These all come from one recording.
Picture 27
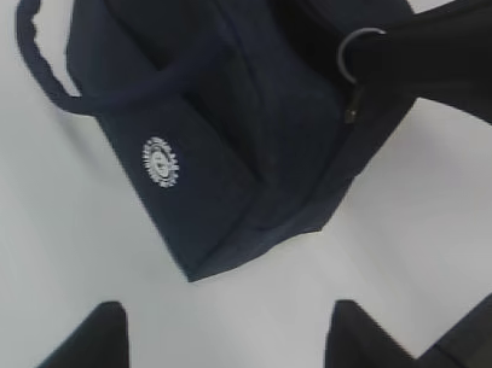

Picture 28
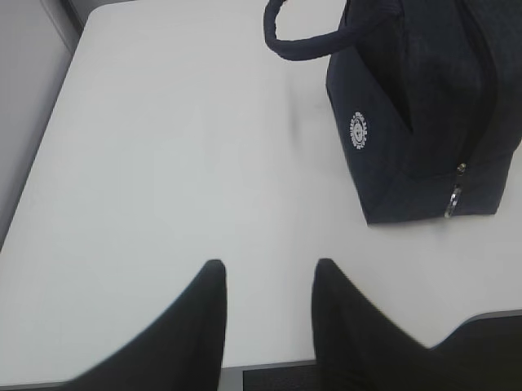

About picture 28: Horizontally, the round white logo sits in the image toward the right.
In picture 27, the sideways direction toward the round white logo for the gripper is left.
